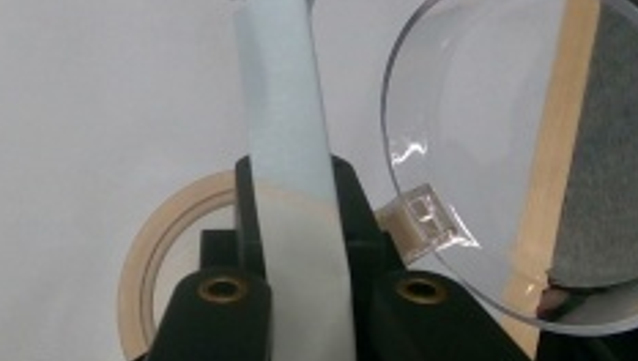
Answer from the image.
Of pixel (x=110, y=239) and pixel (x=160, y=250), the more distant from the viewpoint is pixel (x=110, y=239).
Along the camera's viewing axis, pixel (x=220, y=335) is 68 millimeters out.
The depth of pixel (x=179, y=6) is 295 millimeters.
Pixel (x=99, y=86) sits 273 millimeters from the camera.
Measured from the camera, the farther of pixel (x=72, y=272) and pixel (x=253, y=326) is pixel (x=72, y=272).
